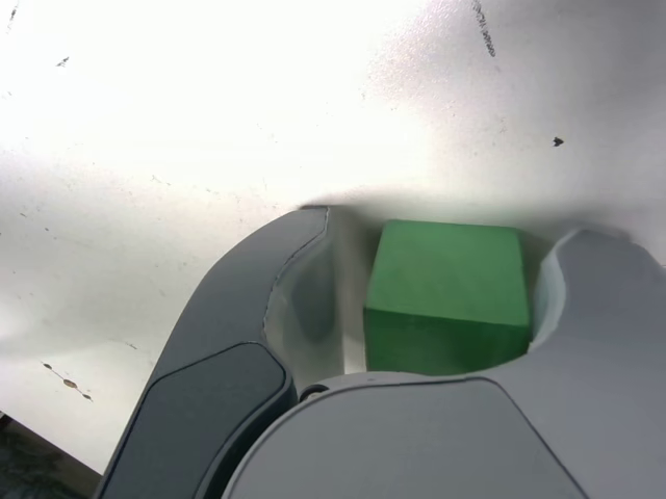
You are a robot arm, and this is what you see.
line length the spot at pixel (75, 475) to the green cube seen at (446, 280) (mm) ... 3698
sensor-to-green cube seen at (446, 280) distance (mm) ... 105
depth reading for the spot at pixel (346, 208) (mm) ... 133
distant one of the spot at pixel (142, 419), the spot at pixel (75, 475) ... spot at pixel (75, 475)
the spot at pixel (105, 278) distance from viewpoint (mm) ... 194
